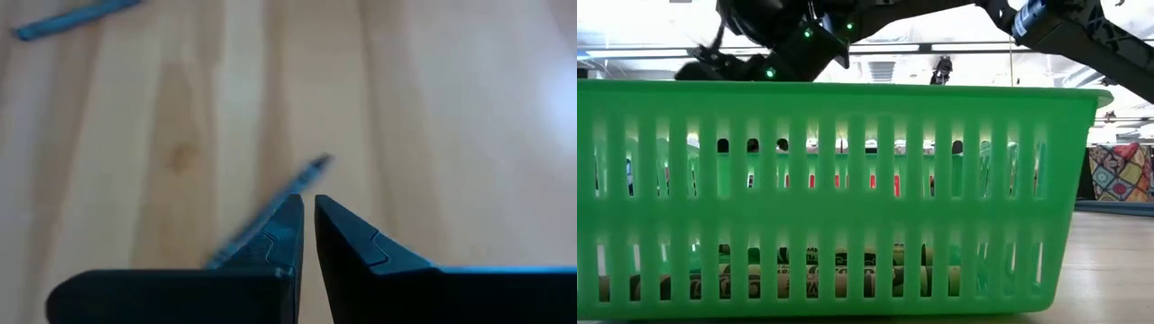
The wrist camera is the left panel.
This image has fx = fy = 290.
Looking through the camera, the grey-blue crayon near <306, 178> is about 6 inches away.
